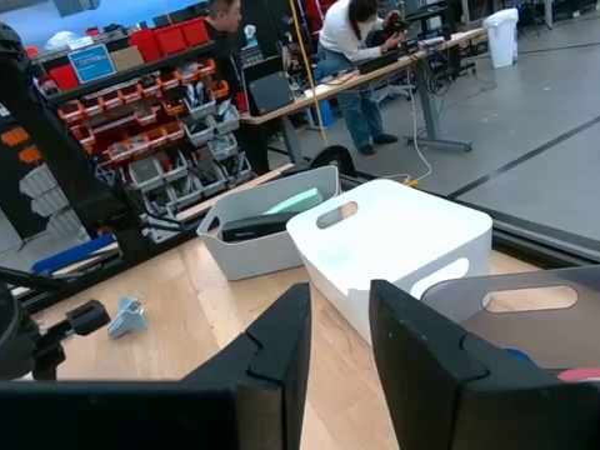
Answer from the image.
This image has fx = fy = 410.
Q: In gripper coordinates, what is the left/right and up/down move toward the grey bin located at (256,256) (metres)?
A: 0.066 m to the left, 0.164 m down
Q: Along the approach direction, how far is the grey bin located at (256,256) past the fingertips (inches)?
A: 15.1 in
